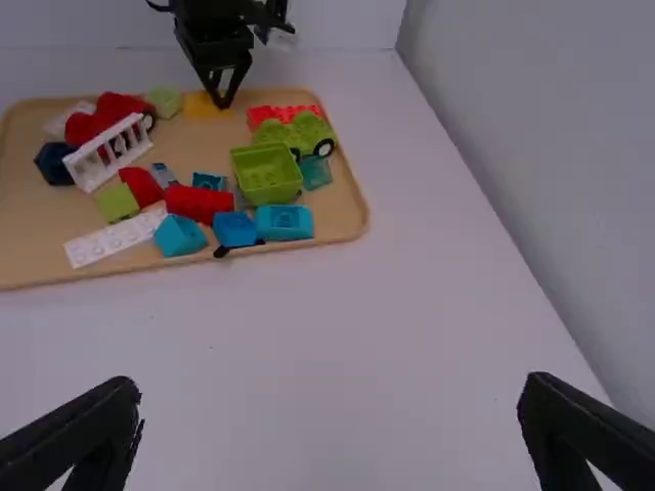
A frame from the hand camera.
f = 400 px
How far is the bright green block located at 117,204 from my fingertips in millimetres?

370 mm.

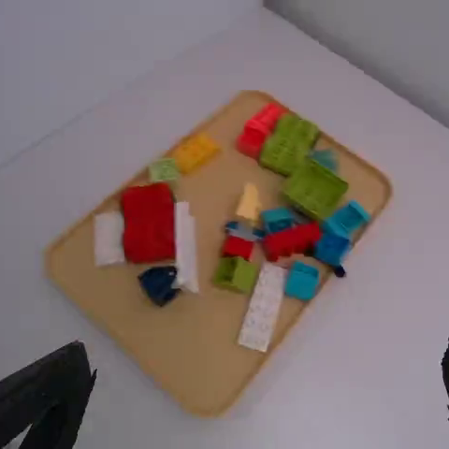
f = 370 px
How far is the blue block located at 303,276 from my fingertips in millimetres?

312 mm.

